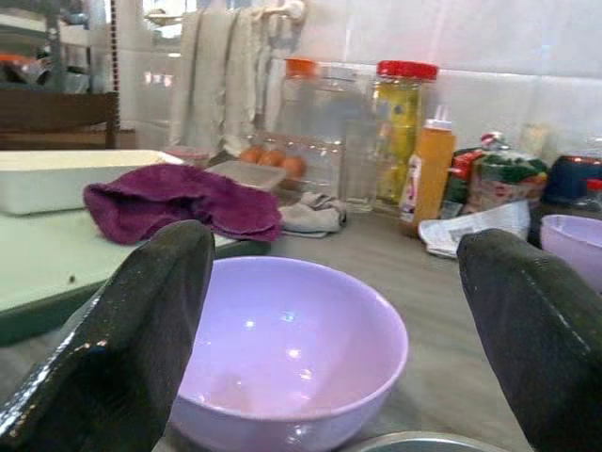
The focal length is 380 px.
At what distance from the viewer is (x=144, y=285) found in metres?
0.065

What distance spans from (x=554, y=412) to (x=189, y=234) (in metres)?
0.078

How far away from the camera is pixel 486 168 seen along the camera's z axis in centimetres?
52.5

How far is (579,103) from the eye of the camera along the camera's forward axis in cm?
59.1

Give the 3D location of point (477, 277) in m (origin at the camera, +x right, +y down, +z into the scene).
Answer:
(0.042, 0.014, 0.090)

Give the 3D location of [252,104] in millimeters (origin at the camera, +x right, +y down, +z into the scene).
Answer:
(-117, -272, 905)

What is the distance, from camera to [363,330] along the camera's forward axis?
24.0 cm

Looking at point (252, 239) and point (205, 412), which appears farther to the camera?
point (252, 239)

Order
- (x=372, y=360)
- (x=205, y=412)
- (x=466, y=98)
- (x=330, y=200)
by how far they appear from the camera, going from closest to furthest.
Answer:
(x=205, y=412) < (x=372, y=360) < (x=330, y=200) < (x=466, y=98)

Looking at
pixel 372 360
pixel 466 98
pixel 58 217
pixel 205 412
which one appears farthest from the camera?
pixel 466 98

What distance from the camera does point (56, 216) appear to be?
0.424 meters

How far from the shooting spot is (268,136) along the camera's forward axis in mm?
784

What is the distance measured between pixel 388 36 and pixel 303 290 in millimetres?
631

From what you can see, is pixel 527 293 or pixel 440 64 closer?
pixel 527 293

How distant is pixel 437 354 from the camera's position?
30.0 cm

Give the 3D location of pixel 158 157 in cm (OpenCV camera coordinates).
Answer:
(-20.8, -8.9, 55.2)

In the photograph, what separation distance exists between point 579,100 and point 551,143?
92 millimetres

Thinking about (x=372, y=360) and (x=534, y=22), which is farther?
(x=534, y=22)

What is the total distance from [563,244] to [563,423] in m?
0.455

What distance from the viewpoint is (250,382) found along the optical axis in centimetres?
23.3

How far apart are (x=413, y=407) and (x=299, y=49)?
784 millimetres

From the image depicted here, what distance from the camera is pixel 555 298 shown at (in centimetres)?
6.5

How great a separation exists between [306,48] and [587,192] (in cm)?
60.0
